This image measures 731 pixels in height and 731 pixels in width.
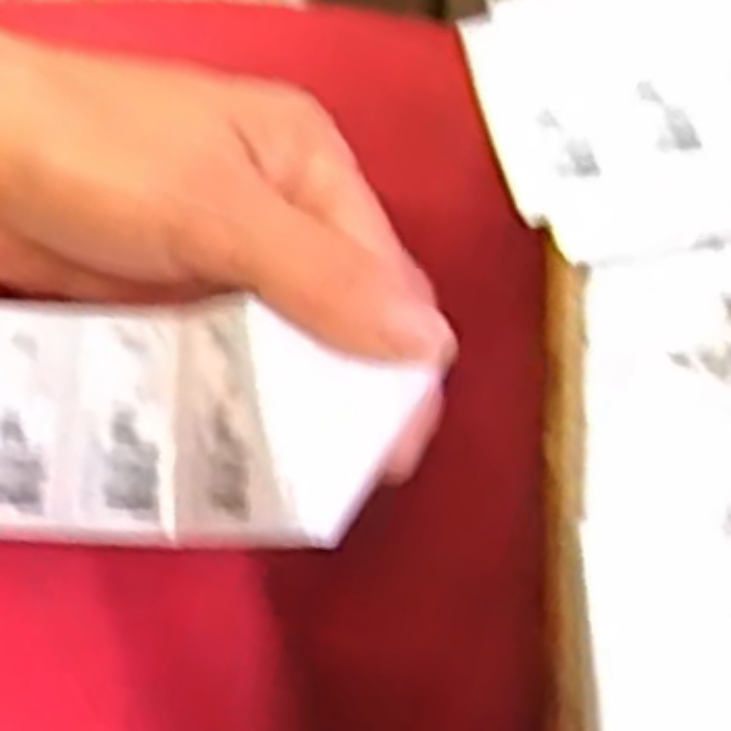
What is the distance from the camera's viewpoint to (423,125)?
40.5cm

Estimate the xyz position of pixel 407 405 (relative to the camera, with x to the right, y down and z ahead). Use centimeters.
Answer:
(0.9, 0.9, 28.8)

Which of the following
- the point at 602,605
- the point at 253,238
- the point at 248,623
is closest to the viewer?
the point at 253,238

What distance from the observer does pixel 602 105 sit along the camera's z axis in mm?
319

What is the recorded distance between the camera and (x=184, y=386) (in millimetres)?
293

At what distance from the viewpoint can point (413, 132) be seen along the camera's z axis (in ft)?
1.33

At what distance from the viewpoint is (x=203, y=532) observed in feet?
0.94

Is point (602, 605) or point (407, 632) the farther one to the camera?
point (407, 632)

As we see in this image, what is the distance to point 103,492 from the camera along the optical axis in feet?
0.96

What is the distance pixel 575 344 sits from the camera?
0.32 m

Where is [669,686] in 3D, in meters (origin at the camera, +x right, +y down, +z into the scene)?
(0.072, 0.076, 0.312)

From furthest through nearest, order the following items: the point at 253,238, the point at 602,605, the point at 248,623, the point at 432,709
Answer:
the point at 432,709 → the point at 248,623 → the point at 602,605 → the point at 253,238

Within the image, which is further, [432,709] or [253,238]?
[432,709]

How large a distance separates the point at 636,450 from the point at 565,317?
3.7cm

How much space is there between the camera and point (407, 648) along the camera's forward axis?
392 millimetres

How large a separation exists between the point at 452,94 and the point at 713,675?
0.19 metres

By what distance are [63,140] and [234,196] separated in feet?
0.12

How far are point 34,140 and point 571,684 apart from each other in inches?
6.93

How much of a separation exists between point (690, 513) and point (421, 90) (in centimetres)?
16.0

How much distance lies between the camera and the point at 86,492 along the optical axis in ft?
0.96

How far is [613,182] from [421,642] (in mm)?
154

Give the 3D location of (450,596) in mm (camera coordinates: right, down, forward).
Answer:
(26, 69, 393)

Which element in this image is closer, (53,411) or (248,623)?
(53,411)
